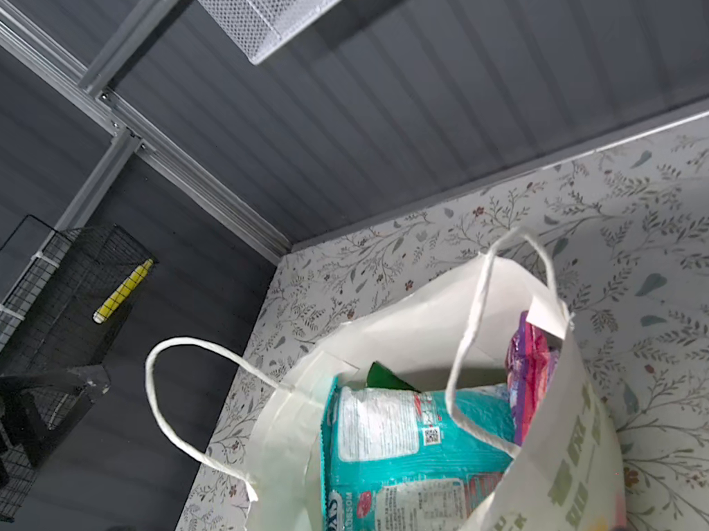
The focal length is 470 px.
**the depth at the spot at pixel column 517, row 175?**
67.8 centimetres.

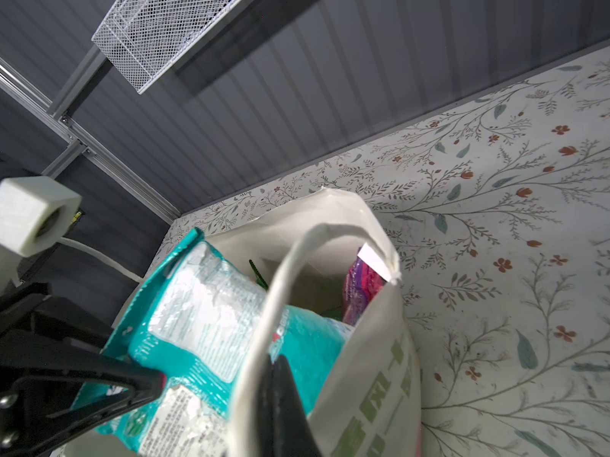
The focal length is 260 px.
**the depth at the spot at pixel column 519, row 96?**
46.5 centimetres.

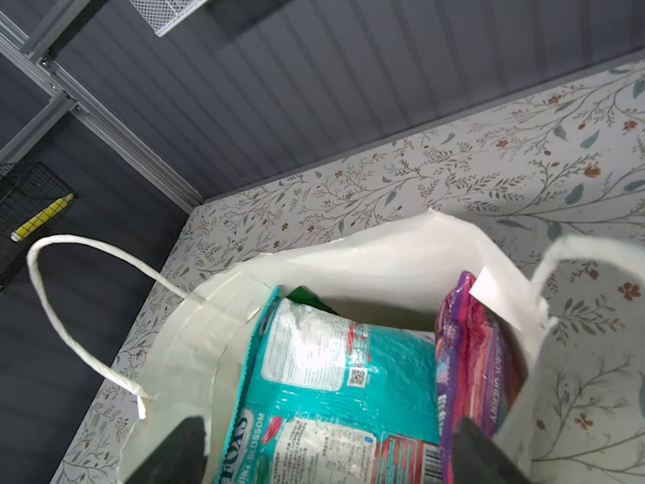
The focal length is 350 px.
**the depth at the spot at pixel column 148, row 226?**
92.6 centimetres.

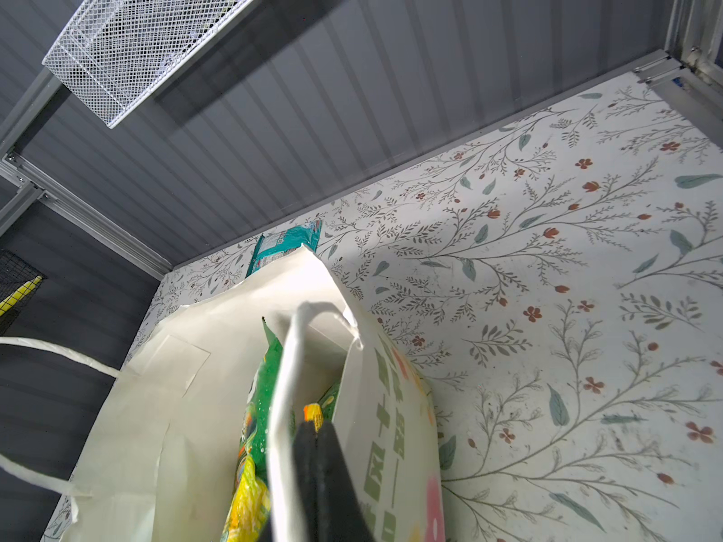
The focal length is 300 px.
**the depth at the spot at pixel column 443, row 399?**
36.0 centimetres.

